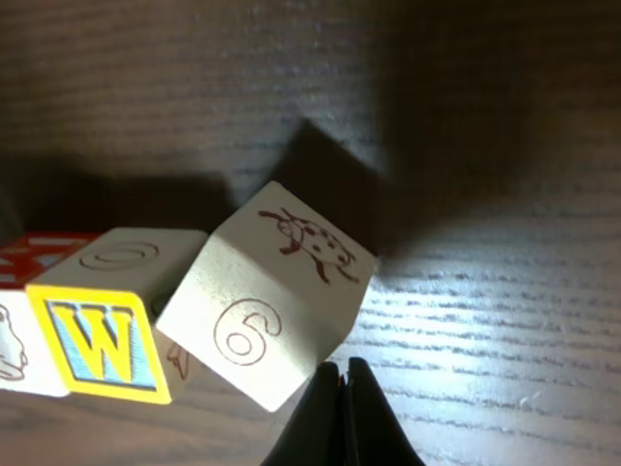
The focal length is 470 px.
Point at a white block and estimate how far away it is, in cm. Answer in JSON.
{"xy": [258, 315], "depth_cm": 8.8}
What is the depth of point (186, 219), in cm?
11.8
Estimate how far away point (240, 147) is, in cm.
10.6
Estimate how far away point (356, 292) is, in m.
0.097
